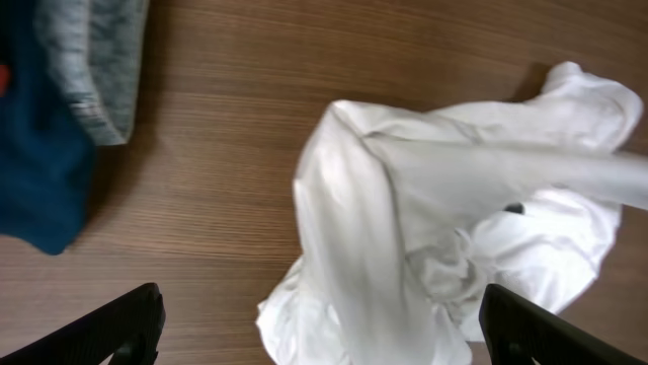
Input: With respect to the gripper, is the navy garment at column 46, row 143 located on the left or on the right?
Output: With the gripper as reference, the navy garment at column 46, row 143 sits to the left.
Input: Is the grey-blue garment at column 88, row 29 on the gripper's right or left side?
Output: With the gripper as reference, the grey-blue garment at column 88, row 29 sits to the left.
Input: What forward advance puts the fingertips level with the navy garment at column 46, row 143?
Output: Along the tool axis, the navy garment at column 46, row 143 sits beyond the tool tip by 110 mm.
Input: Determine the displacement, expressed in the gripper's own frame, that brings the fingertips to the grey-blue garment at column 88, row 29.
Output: The hand-frame displacement from the fingertips to the grey-blue garment at column 88, row 29 is 140 mm to the left, 69 mm up and 143 mm forward.
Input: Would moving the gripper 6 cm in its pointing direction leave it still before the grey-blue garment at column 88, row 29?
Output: yep
